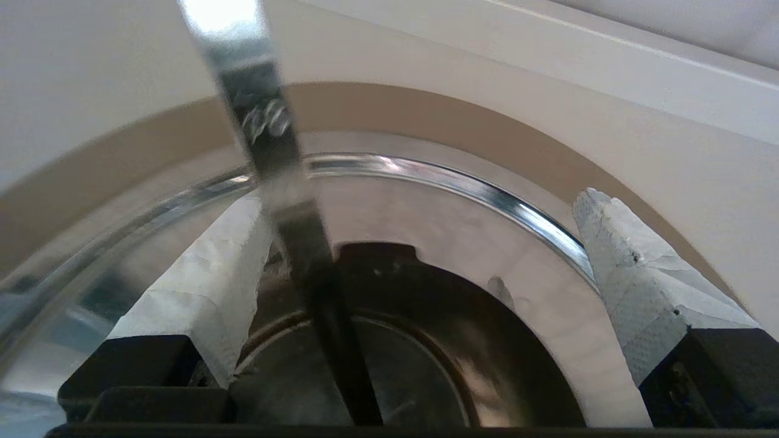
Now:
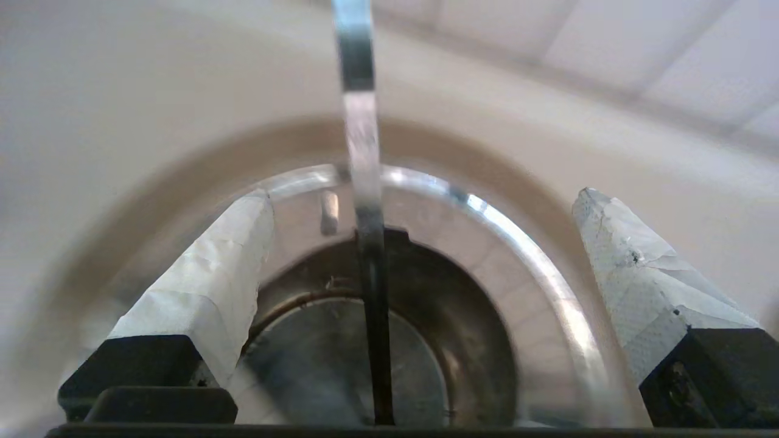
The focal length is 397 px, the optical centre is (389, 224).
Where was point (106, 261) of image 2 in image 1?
out of view
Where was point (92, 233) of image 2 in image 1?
out of view
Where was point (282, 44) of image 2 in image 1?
out of view
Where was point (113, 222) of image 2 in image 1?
out of view
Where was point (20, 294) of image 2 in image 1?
out of view
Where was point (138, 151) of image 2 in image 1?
[23, 128]
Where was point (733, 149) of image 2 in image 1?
out of view
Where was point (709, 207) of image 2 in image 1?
out of view
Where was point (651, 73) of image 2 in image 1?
out of view
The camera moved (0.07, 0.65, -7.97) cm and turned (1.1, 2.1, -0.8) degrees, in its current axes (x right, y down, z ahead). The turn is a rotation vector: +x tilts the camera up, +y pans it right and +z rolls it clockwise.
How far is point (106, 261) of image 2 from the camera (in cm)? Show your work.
Same point in image 1: out of view, so can't triangulate
Depth ≈ 18.9 cm
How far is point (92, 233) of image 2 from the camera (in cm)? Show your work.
Same point in image 1: out of view, so can't triangulate
Depth ≈ 19.4 cm
